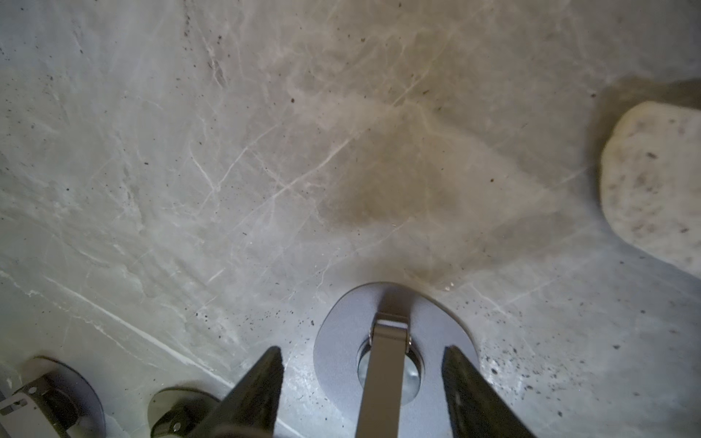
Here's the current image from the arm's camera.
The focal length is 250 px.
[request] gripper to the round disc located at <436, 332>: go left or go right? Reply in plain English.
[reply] The lateral correction needed for the round disc located at <436, 332> is to the right.
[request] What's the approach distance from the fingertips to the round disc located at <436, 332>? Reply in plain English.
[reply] The remaining forward travel before the fingers are even with the round disc located at <436, 332> is 2.7 centimeters.
